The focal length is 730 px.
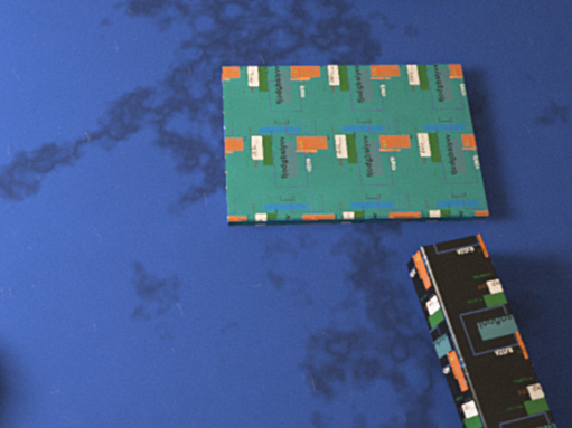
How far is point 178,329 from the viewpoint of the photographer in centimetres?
51.1

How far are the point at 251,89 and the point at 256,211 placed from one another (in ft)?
0.35

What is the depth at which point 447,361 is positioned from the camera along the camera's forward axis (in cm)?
50.8

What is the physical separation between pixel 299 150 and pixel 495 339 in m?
0.20

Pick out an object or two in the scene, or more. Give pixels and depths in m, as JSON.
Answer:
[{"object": "book", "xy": [349, 145], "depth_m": 0.568}]

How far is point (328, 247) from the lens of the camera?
0.55 m

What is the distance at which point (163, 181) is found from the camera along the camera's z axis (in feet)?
1.81

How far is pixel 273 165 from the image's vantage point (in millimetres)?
555

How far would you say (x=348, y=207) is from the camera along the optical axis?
0.55 m

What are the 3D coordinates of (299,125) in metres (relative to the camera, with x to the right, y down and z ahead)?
(0.010, -0.069, 0.570)

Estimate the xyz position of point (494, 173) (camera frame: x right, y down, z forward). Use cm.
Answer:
(16.3, -3.2, 58.4)

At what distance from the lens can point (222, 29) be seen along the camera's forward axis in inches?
24.05

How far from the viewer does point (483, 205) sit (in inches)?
22.04

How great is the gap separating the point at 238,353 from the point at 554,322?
0.23 metres
